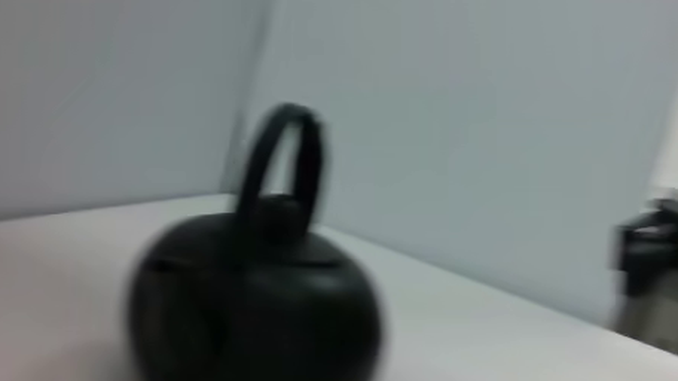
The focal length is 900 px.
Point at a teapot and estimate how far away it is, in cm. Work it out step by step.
Pixel: (254, 326)
Edge pixels: (192, 217), (371, 378)
Apparent size = √((371 - 192)² + (378 - 217)²) = 241 px
Real size ≈ 12.1 cm
Distance from the camera = focal length · real size / apparent size = 900 · 12.1 / 241 = 45.2 cm
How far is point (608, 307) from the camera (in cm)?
82.2
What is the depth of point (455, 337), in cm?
67.8
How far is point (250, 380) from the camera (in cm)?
41.0
